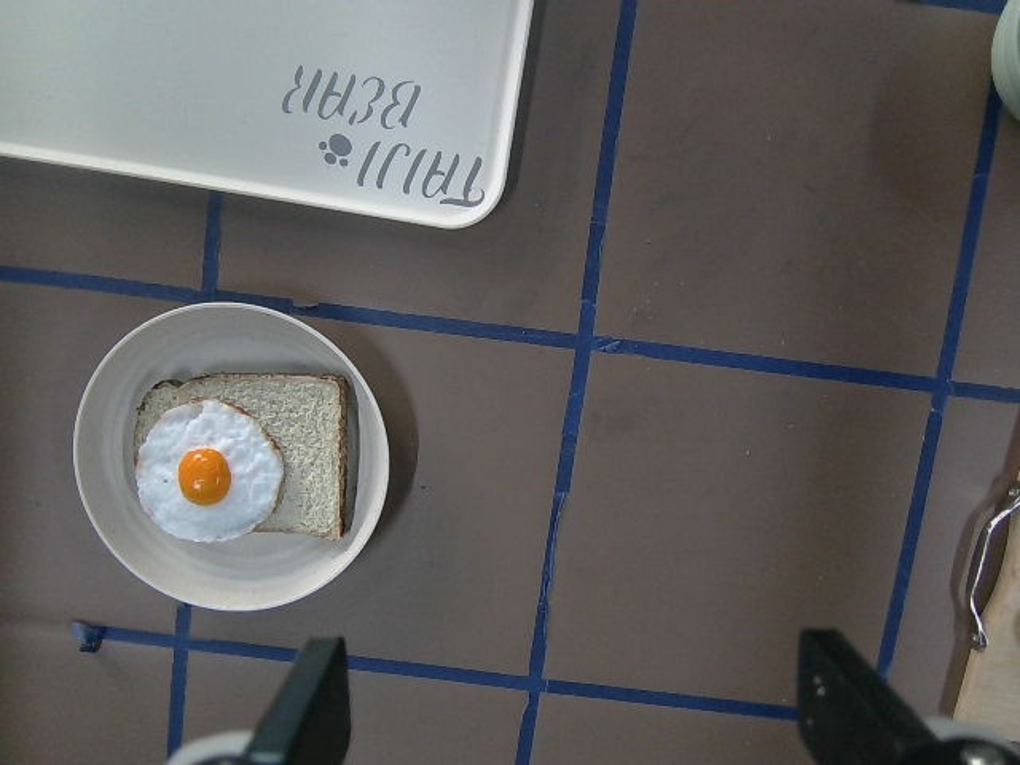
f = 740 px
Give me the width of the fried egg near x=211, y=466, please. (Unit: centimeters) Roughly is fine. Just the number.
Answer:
9
